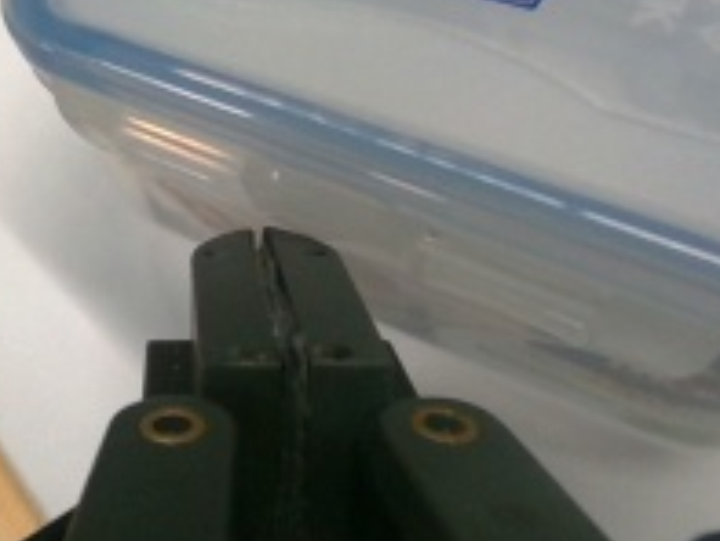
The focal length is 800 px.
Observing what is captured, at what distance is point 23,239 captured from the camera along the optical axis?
6.36 inches

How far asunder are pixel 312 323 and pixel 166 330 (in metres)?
0.07

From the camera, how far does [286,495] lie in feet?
0.26

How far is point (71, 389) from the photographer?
14.7 centimetres

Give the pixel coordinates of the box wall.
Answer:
(440, 224)

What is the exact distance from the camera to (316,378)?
3.04 inches

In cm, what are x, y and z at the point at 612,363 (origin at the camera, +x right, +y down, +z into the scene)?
(3.2, 1.2, 11.2)

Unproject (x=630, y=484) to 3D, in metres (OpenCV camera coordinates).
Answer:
(0.036, 0.029, 0.118)

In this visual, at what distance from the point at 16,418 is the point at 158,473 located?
0.315ft

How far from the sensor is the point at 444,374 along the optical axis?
0.440 feet

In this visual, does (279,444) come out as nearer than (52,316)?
Yes

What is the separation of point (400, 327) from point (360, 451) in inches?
2.50

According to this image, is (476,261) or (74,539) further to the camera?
(476,261)

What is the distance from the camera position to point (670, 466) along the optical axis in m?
0.12

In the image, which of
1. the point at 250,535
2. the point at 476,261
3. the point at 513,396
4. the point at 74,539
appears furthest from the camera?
the point at 513,396

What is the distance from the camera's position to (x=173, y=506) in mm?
60

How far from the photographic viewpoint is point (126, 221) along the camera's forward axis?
16.2 cm

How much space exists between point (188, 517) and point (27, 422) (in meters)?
0.10
